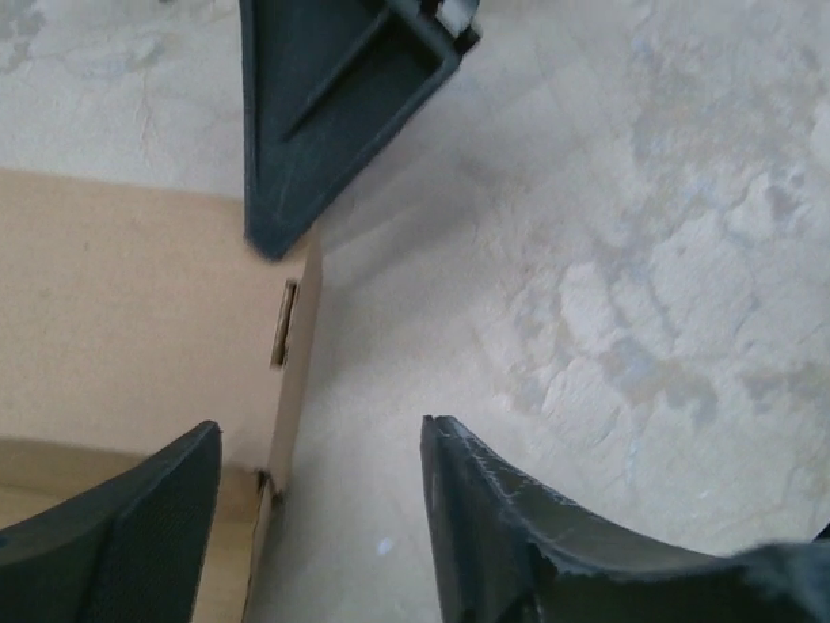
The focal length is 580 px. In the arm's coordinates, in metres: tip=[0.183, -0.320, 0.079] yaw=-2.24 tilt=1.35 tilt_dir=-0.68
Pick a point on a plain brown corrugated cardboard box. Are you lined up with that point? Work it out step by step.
Plain brown corrugated cardboard box: at (33, 318)
Spot straight below the gripper: (331, 490)
Gap right in the picture ≈ -0.090 m
Gap up in the picture ≈ 0.036 m
Picture right, in the arm's axes = (cos(yaw), sin(yaw)) = (cos(-2.24), sin(-2.24)) = (-0.620, -0.784)
Picture up, in the arm's axes = (-sin(yaw), cos(yaw)) = (0.784, -0.620)
Move = gap right · picture right + gap up · picture up = -0.090 · (-0.620, -0.784) + 0.036 · (0.784, -0.620) = (0.084, 0.048) m
New position = tip + move = (0.183, -0.320) + (0.084, 0.048) = (0.267, -0.272) m
Length of the move = √(0.084² + 0.048²) = 0.097 m
Lined up (within 0.02 m)? 0.097 ≥ 0.02, so no
